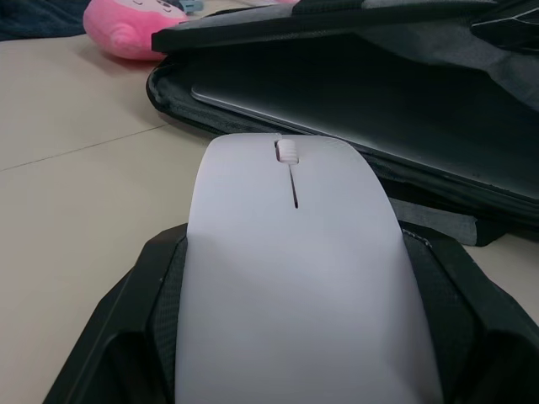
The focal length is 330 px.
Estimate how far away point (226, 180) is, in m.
0.099
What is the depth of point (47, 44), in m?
0.325
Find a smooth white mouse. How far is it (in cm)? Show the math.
Location: (301, 311)
Edge pixels: (184, 268), (411, 268)
Span in pixels = 411 − 184 = 227 px
True span ≈ 5.4 cm
Distance = focal length × true span / span in pixels = 330 × 5.4 / 227 = 7.9 cm
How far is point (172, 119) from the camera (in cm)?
24.5
